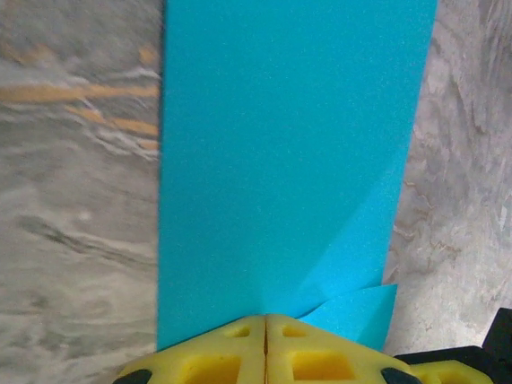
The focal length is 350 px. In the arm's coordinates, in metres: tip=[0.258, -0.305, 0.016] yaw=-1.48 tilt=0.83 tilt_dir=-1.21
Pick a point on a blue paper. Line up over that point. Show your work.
Blue paper: pixel (290, 86)
Going straight down, the gripper lands at: (256, 330)
Error right in the image ≈ 0.009 m
Error up in the image ≈ 0.062 m
Image right, in the arm's axes = (cos(yaw), sin(yaw)) = (cos(-1.48), sin(-1.48)) = (0.091, -0.996)
Image up, in the arm's axes = (-sin(yaw), cos(yaw)) = (0.996, 0.091)
Move = error right · image right + error up · image up = 0.009 · (0.091, -0.996) + 0.062 · (0.996, 0.091) = (0.063, -0.003) m
New position = tip + move = (0.258, -0.305) + (0.063, -0.003) = (0.321, -0.308) m
Distance to move = √(0.063² + (-0.003)²) = 0.063 m
Already lined up (within 0.02 m)? 0.063 ≥ 0.02, so no
